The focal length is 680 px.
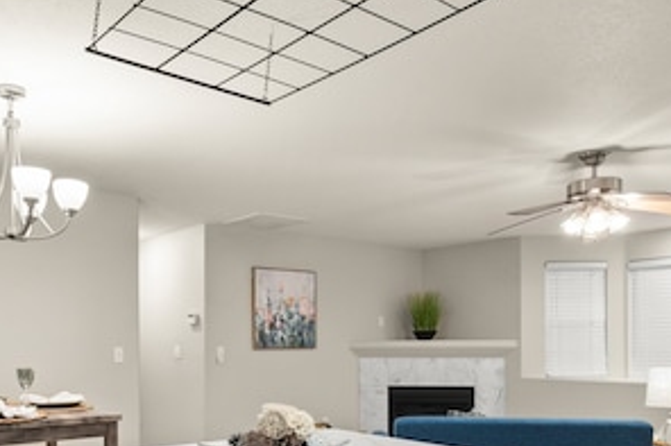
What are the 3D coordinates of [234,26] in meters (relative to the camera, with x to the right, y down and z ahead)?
(-0.35, -0.65, 2.40)

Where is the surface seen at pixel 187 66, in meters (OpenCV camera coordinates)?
(-0.58, -0.59, 2.71)

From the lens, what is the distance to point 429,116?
340 centimetres

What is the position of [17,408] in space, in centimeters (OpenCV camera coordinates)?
(-136, 79, 271)

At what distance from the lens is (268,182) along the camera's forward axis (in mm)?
4556

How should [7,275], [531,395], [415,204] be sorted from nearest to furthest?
[7,275] < [415,204] < [531,395]

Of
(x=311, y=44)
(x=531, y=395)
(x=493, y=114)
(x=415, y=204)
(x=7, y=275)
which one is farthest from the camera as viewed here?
(x=531, y=395)

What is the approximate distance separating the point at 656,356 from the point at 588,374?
1.96 feet

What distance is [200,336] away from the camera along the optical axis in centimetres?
585

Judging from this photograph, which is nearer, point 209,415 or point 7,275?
point 7,275

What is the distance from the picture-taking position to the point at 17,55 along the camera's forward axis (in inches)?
100

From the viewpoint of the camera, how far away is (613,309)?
6705 mm

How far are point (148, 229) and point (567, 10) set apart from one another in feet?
15.2

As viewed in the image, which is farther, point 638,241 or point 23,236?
point 638,241

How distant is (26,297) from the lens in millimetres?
4145

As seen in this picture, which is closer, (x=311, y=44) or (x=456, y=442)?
(x=311, y=44)

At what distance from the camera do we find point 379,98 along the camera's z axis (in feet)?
10.4

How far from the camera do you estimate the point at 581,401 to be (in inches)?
249

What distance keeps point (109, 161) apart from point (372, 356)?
151 inches

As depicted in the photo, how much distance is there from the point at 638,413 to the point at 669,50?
4.32m

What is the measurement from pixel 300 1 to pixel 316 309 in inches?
182

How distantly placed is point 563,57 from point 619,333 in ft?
15.1

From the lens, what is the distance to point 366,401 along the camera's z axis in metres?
6.81
